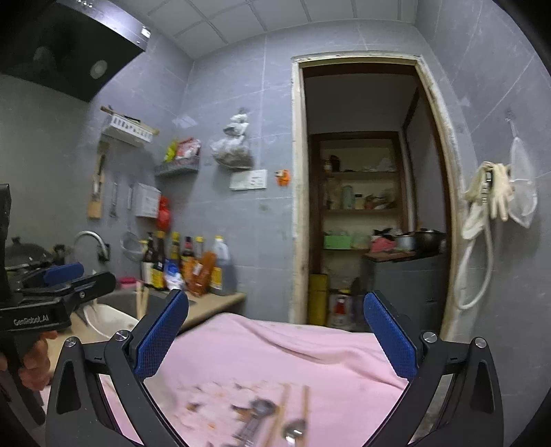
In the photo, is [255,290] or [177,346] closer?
[177,346]

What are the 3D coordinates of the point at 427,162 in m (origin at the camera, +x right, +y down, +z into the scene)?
(1.169, -0.511, 1.239)

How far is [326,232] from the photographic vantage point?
2123 millimetres

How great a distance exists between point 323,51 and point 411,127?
1.137 metres

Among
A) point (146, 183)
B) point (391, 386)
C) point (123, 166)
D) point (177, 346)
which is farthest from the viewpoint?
point (146, 183)

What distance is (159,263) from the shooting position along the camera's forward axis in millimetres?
831

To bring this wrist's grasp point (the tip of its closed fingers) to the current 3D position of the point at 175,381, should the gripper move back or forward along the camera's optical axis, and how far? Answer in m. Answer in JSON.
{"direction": "forward", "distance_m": 0.141}

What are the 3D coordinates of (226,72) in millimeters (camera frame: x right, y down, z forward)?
(-292, -990, 1036)

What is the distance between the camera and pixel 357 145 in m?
2.044

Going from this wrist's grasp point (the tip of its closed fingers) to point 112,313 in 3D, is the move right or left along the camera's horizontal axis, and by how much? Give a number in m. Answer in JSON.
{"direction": "left", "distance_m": 0.284}

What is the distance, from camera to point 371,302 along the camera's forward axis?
0.098 m

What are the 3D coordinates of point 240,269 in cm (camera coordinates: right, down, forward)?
(-14.8, 17.8, 93.0)

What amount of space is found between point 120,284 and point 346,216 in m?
1.986

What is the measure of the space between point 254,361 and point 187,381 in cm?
14.3

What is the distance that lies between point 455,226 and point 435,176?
0.670 m

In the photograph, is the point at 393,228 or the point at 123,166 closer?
the point at 123,166

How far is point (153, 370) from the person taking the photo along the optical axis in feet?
0.207

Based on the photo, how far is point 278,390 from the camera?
27.9 cm

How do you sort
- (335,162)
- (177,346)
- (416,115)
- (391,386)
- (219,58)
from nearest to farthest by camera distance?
(391,386) < (177,346) < (219,58) < (416,115) < (335,162)

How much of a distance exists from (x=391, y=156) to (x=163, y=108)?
2.122 metres

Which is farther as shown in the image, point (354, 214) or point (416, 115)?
point (354, 214)

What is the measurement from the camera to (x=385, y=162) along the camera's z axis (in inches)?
74.29

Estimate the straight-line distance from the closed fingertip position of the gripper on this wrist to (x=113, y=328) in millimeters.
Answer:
329

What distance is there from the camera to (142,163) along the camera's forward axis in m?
0.932

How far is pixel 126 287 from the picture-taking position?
0.768 meters

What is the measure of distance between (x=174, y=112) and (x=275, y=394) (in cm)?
146.1

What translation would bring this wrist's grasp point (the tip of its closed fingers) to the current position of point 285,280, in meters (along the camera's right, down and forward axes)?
(0.050, 0.174, 0.738)
